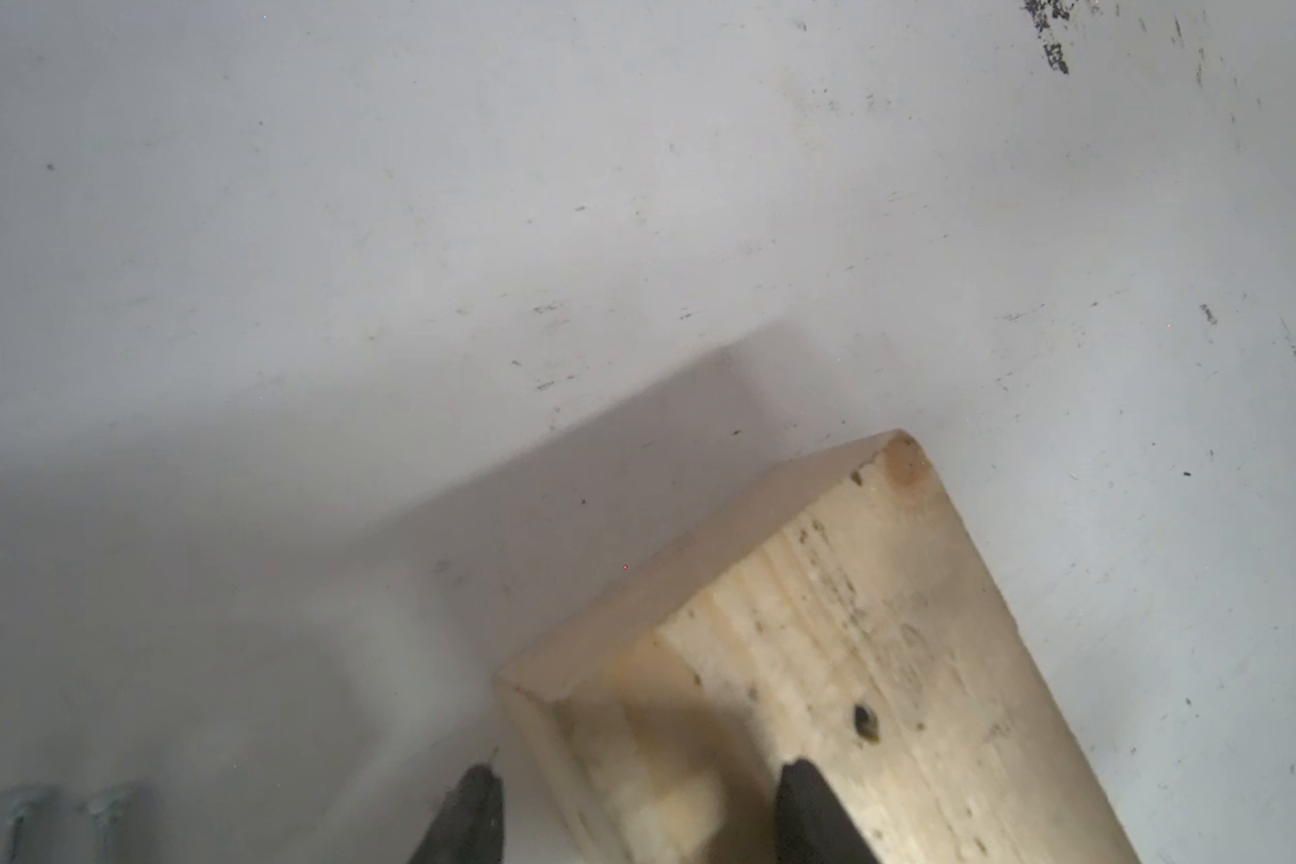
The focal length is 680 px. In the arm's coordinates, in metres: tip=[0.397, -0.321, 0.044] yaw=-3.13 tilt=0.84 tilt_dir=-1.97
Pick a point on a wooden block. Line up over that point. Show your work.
Wooden block: pixel (822, 605)
Where the gripper would land: (632, 793)
Gap right in the picture: about 0.029 m
Gap up in the picture: about 0.024 m
Picture right, in the arm's axes = (cos(yaw), sin(yaw)) = (cos(-3.13), sin(-3.13)) = (-1.000, -0.012)
Picture up, in the arm's axes = (-sin(yaw), cos(yaw)) = (0.012, -1.000)
Move = gap right * picture right + gap up * picture up = 0.029 * (-1.000, -0.012) + 0.024 * (0.012, -1.000) = (-0.029, -0.024) m
Goal = tip + move = (0.397, -0.321) + (-0.029, -0.024) = (0.368, -0.345) m
Distance to move = sqrt((-0.029)^2 + (-0.024)^2) = 0.038 m
Lined up before moving (within 0.02 m)? 0.038 >= 0.02, so no
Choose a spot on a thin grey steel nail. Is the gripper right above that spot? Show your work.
Thin grey steel nail: pixel (25, 798)
Where the gripper would land: (632, 793)
Gap right in the picture: about -0.078 m
Gap up in the picture: about 0.000 m
Picture right, in the arm's axes = (cos(yaw), sin(yaw)) = (cos(-3.13), sin(-3.13)) = (-1.000, -0.012)
Picture up, in the arm's axes = (-sin(yaw), cos(yaw)) = (0.012, -1.000)
Move = gap right * picture right + gap up * picture up = -0.078 * (-1.000, -0.012) + 0.000 * (0.012, -1.000) = (0.078, 0.001) m
Goal = tip + move = (0.397, -0.321) + (0.078, 0.001) = (0.475, -0.320) m
Distance to move = sqrt(0.078^2 + 0.001^2) = 0.078 m
Lined up (within 0.02 m)? 0.078 >= 0.02, so no
